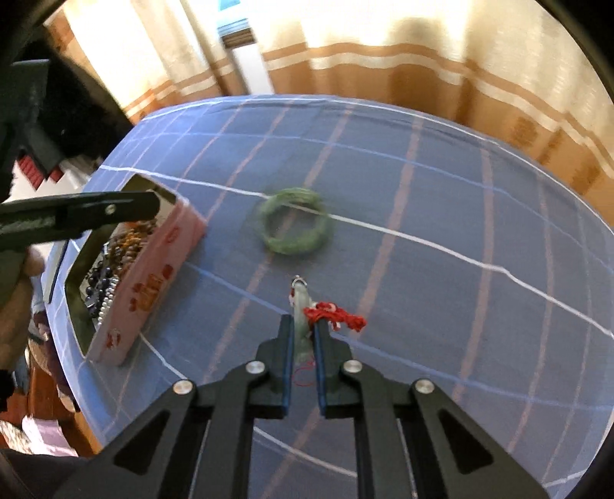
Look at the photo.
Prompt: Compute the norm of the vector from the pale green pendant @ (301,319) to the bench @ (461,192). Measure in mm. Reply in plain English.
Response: The vector from the pale green pendant @ (301,319) to the bench @ (461,192) has a length of 194mm.

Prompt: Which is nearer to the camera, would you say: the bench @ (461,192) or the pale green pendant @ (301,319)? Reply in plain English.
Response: Between the bench @ (461,192) and the pale green pendant @ (301,319), the one that comes first in depth is the pale green pendant.

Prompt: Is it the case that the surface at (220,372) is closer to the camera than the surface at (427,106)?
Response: yes

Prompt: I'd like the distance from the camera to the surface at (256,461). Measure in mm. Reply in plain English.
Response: The surface at (256,461) is at a depth of 128mm.

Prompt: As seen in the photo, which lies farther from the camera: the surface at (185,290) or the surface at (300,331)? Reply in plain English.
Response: Given the surface at (185,290) and the surface at (300,331), the farther one from the lens is the surface at (185,290).

